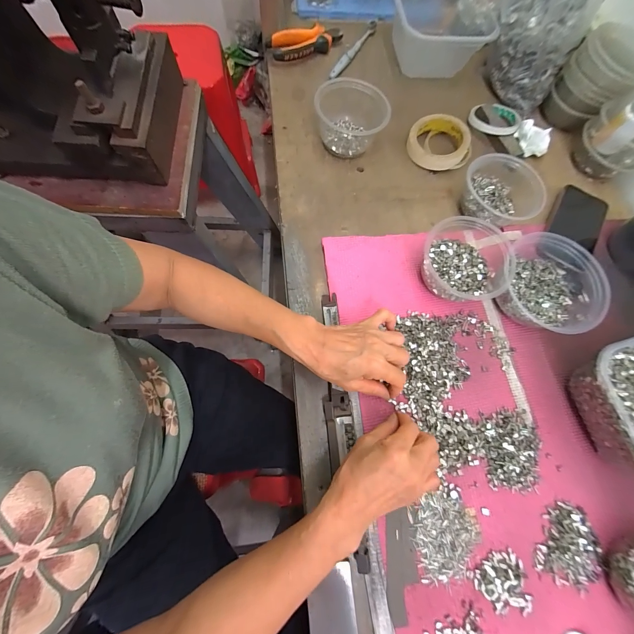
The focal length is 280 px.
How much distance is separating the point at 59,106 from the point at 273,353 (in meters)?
0.823

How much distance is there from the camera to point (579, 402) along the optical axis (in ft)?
1.157

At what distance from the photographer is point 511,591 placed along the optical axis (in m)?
0.300

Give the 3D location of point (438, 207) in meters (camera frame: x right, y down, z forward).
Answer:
(0.200, -0.180, 0.460)

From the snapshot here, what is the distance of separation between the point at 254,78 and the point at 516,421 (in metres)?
1.608

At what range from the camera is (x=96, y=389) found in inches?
9.12

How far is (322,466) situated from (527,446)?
25.6 cm

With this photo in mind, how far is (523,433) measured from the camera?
0.350m

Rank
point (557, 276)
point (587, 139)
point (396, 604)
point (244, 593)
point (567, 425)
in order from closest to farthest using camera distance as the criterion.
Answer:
point (244, 593), point (396, 604), point (567, 425), point (557, 276), point (587, 139)

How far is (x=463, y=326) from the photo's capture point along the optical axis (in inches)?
15.37

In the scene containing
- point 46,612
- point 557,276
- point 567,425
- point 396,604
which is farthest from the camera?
point 557,276

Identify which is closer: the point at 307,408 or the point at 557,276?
the point at 307,408

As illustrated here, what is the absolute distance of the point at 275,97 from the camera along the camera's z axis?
50.0 centimetres

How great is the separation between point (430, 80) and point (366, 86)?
21.3 centimetres

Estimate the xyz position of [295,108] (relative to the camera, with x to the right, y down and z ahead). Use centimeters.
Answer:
(-3.7, -36.8, 49.2)

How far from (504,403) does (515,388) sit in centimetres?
2.7

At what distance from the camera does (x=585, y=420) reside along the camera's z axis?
34.8 centimetres

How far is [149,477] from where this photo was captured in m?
0.358

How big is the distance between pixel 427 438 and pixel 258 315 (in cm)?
22.7

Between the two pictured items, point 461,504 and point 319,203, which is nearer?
point 461,504

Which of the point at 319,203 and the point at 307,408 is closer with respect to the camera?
the point at 307,408

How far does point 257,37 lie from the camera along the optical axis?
119.5 centimetres

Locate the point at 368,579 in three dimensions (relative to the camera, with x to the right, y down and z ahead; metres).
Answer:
(0.056, 0.286, 0.303)
